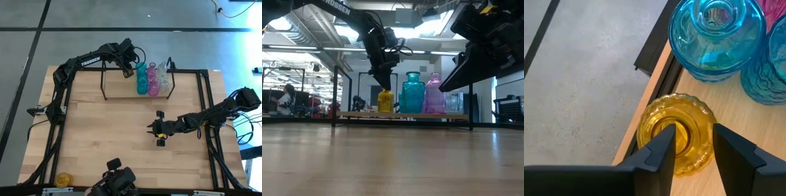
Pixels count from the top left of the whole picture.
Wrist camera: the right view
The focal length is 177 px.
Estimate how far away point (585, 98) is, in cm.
115.9
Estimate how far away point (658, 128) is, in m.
0.112
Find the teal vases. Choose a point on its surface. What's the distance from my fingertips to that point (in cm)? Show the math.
Where the fingertips would meet: at (693, 130), depth ≈ 11.0 cm
Teal vases: at (716, 37), depth ≈ 11.2 cm
Forward = object depth - fingertip depth = 11.2 - 11.0 = 0.2 cm
Right of the fingertips ≈ 1.5 cm
Down from the fingertips ≈ -5.8 cm
Distance = √(forward² + right² + down²) = √(0.2² + 1.5² + (-5.8)²) = 6.0 cm
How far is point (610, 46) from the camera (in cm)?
116.9
